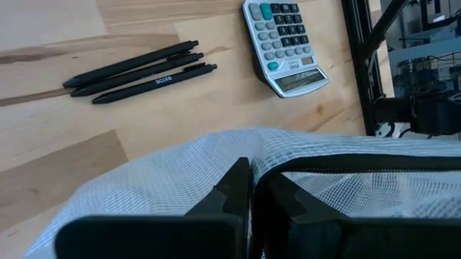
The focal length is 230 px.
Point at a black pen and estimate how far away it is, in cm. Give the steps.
Pixel: (196, 70)
Edge pixels: (92, 102), (215, 64)
Span in the image = √((215 − 92)² + (102 − 64)²) = 129 px
Actual span ≈ 14.1 cm
Distance = focal length × actual span / span in the image = 230 × 14.1 / 129 = 25.1 cm
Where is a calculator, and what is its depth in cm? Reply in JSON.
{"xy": [289, 71], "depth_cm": 33.2}
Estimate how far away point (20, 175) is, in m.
0.187
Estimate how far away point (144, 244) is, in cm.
3.5
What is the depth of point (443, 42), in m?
1.580
